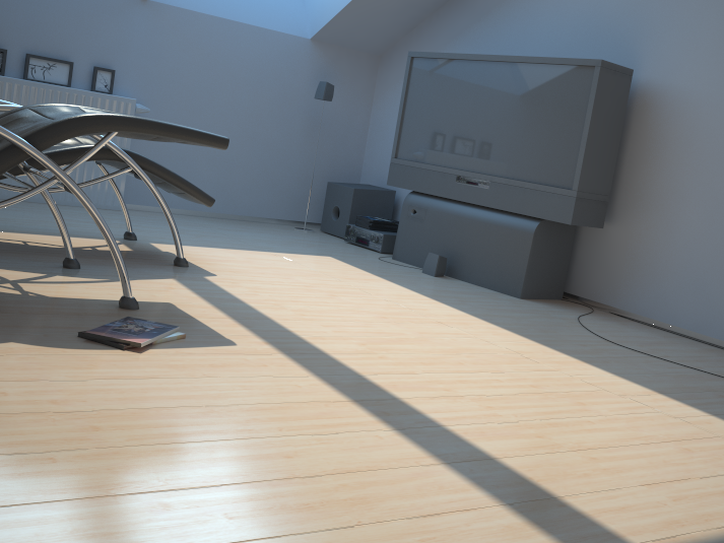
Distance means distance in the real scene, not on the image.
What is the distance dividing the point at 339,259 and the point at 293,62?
2.09 m

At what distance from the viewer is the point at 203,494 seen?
1867 mm

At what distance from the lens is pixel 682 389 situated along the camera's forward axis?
3562mm

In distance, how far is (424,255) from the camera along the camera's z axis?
601cm

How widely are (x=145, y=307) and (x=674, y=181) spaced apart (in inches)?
121

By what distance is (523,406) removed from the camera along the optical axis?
2.93 meters

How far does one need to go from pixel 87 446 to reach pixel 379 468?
2.18 ft

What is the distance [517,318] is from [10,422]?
3.00 metres

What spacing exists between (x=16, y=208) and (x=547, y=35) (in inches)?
142

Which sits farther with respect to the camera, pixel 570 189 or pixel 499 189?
pixel 499 189

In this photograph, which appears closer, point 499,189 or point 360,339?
point 360,339

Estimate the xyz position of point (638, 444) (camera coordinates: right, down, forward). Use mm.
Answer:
(838, 524, 2700)

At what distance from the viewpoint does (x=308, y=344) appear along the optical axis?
3326mm

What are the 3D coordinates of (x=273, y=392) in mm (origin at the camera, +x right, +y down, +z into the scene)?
(-257, 353, 2657)

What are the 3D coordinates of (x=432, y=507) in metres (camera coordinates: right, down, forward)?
(0.15, 0.52, 1.97)

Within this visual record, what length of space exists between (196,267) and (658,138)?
2.72 m

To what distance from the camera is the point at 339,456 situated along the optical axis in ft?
7.24

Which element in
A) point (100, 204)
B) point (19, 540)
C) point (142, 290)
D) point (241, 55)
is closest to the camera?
point (19, 540)

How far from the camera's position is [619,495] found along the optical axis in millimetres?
2225

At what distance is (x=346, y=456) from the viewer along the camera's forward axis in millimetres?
2216

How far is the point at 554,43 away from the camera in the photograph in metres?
5.87

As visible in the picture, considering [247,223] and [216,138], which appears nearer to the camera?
[216,138]

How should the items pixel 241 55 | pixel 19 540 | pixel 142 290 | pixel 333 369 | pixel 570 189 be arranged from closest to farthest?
pixel 19 540 → pixel 333 369 → pixel 142 290 → pixel 570 189 → pixel 241 55
